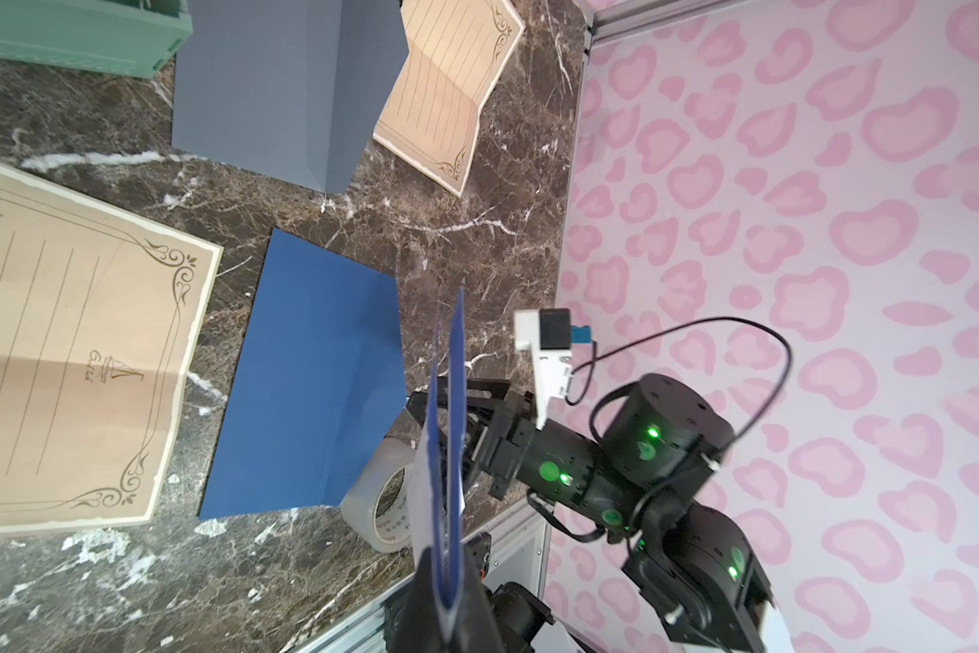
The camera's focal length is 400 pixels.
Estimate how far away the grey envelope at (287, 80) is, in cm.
27.6
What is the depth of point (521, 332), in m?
0.328
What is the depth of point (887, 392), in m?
0.478
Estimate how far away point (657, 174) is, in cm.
62.5
